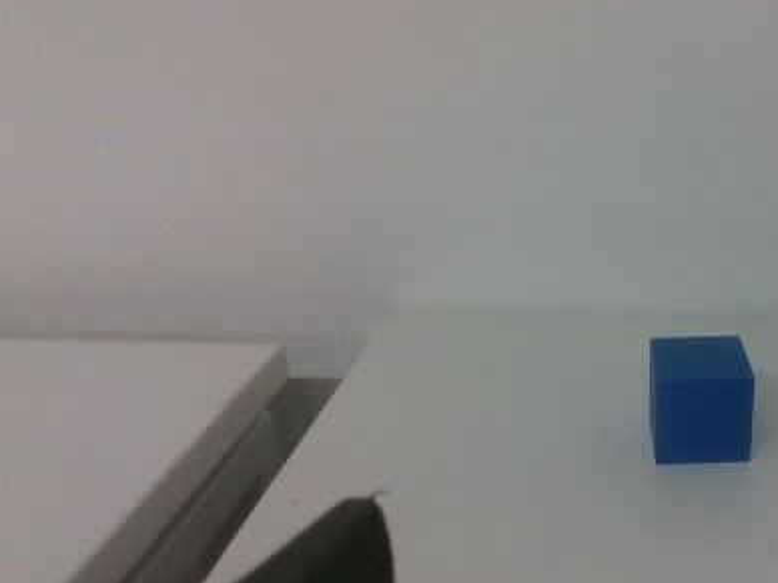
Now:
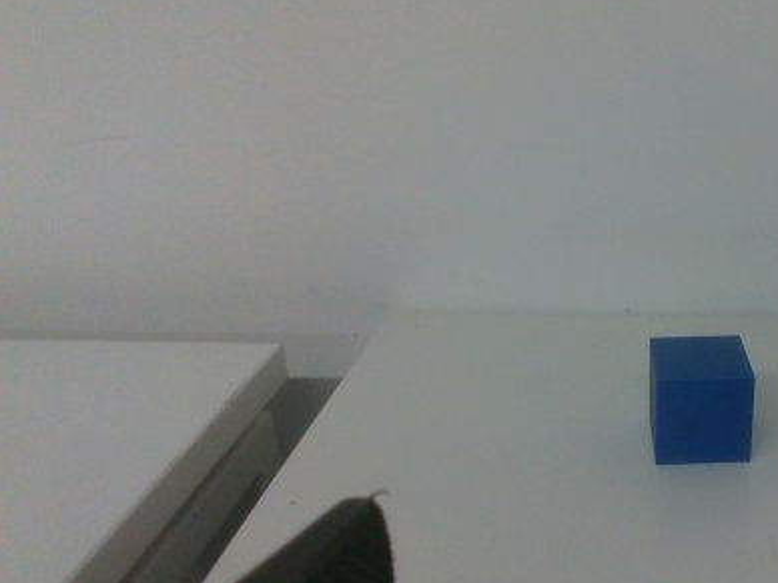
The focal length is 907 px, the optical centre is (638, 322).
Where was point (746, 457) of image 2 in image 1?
[746, 457]
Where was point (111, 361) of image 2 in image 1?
[112, 361]
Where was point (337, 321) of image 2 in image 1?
[338, 321]
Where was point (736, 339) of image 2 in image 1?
[736, 340]
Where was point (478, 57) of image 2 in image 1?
[478, 57]
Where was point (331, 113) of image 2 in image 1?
[332, 113]
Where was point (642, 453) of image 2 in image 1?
[642, 453]
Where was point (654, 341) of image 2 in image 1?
[655, 342]
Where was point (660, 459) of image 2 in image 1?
[660, 459]
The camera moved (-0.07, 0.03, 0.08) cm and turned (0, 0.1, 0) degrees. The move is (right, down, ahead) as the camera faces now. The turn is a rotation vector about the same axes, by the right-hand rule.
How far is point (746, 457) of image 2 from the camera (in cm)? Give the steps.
Match in image 1: (746, 457)
Lens distortion: small
Corrected for the turn = (746, 457) rotated by (0, -0.1, 0) degrees = (744, 457)
Parallax in x = 744 − 746 = -2 px, too small to triangulate
Estimated depth ≈ 46.8 cm
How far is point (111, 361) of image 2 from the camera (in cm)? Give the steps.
Match in image 1: (112, 361)
Lens distortion: small
Corrected for the turn = (112, 361) rotated by (0, -0.1, 0) degrees = (110, 361)
Parallax in x = 110 − 111 = -1 px, too small to triangulate
Estimated depth ≈ 57.1 cm
